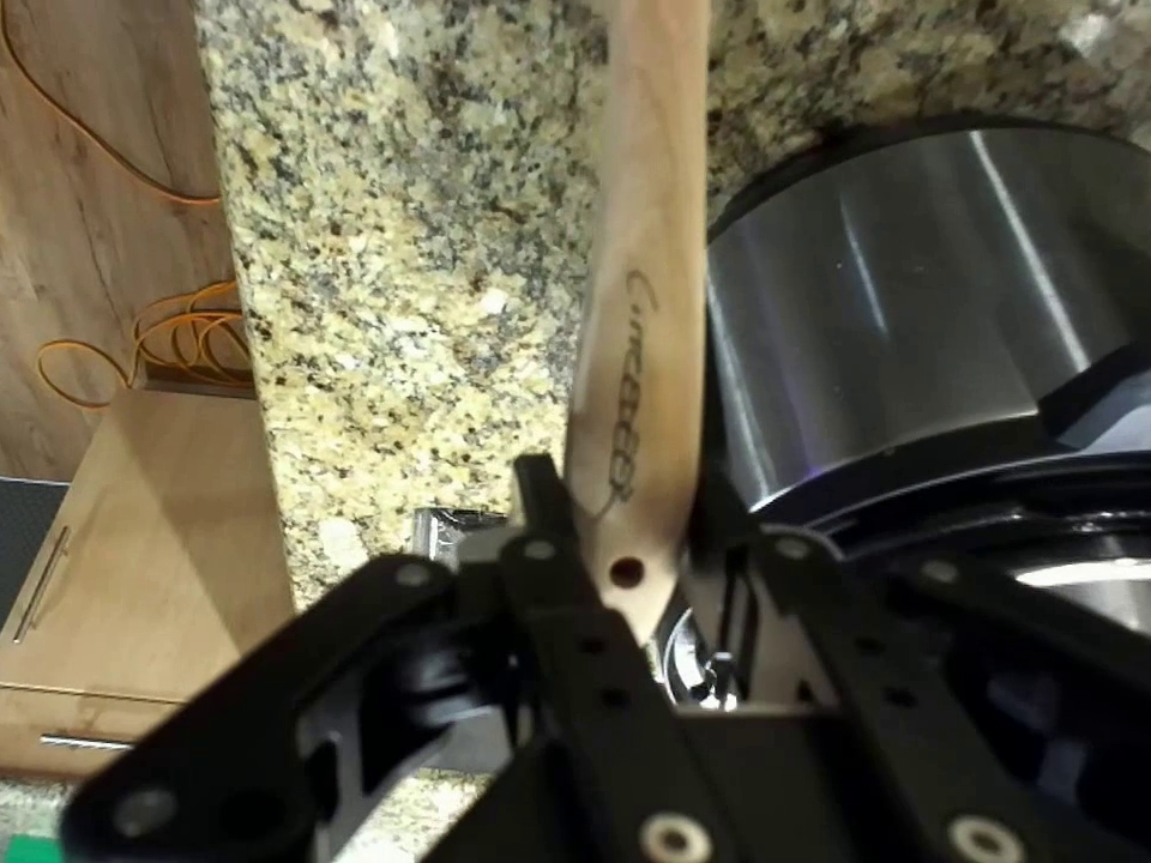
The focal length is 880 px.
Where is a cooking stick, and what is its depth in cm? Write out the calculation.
Position in the image: (649, 300)
Endpoints: (586, 317), (704, 324)
Size in pixels = √((704 − 586)² + (324 − 317)²) = 118 px
Actual size ≈ 2.0 cm
Distance = focal length × actual size ÷ size in pixels = 880 × 2.0 ÷ 118 = 14.9 cm
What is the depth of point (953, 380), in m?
0.252
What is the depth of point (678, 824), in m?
0.071
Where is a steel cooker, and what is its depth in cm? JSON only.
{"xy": [903, 300], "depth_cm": 27.9}
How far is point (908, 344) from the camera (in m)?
0.268
